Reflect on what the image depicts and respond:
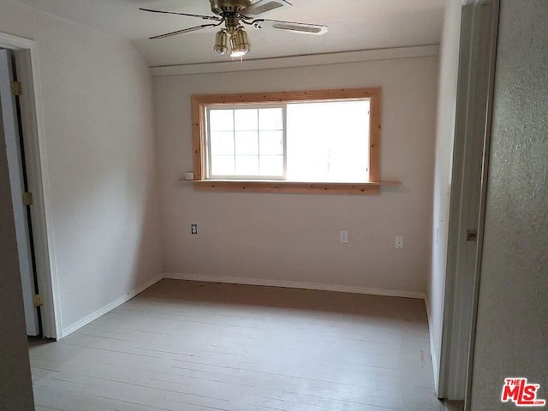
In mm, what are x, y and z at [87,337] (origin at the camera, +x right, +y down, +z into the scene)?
(-1426, 1013, 3016)

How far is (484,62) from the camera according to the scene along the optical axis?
183cm

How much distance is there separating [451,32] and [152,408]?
2.73 m

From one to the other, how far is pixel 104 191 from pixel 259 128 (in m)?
1.58

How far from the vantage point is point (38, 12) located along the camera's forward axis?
2.75 metres

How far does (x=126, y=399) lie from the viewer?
2.26m

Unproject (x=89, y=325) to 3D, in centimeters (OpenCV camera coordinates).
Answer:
(-151, 98, 322)

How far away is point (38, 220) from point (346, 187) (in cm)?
256

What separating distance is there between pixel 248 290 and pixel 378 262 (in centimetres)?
131

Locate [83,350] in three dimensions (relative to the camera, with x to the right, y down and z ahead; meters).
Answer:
(-1.36, 1.04, 2.82)

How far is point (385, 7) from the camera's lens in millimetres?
2852

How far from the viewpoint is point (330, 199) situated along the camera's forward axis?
150 inches

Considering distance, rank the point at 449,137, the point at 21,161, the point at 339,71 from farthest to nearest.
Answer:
1. the point at 339,71
2. the point at 21,161
3. the point at 449,137

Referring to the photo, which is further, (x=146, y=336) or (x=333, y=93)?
(x=333, y=93)

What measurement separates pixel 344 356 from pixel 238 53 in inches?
82.2

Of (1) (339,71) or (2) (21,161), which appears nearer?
(2) (21,161)

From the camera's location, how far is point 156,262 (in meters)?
4.27

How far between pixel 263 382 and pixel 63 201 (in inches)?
78.4

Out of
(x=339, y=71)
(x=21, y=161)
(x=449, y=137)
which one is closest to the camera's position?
(x=449, y=137)

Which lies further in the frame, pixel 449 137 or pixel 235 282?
pixel 235 282

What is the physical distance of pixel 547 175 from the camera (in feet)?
2.49

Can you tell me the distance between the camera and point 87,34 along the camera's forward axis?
317 centimetres

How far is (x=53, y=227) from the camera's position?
2924 mm
